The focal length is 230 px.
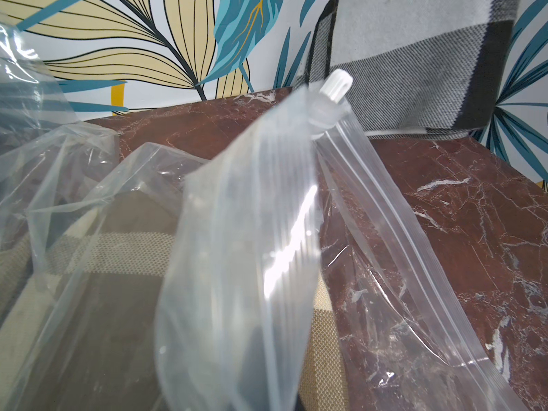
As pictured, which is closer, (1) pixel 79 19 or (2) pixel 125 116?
(1) pixel 79 19

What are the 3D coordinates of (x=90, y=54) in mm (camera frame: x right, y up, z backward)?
(-270, 208, -324)

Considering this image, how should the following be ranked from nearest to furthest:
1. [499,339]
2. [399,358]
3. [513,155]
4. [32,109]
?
[399,358] → [499,339] → [32,109] → [513,155]

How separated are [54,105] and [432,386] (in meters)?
0.597

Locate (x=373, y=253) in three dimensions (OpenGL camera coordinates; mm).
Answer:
(129, -59, -308)

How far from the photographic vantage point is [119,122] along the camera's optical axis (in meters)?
0.362

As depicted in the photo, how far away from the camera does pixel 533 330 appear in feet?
0.939

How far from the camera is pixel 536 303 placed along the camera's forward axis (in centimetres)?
30.7

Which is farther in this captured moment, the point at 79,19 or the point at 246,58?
the point at 246,58

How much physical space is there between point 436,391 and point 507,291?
0.176 m

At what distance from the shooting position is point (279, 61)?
49.7 centimetres

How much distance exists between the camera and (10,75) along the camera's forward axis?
29.5 centimetres

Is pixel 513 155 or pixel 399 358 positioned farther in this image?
pixel 513 155

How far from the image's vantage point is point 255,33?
43.1 centimetres

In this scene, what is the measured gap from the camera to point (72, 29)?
0.977 ft

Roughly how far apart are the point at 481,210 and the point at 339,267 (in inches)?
11.20

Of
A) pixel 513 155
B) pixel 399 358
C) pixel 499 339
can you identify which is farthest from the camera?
pixel 513 155

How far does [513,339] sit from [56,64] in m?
0.672

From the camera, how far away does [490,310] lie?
0.955 ft

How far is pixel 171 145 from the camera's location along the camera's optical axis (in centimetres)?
35.3

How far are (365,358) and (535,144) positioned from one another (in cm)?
56.8

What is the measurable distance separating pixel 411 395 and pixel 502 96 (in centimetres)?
59.1

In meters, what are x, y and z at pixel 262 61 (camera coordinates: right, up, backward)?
(-0.026, 0.280, -0.477)
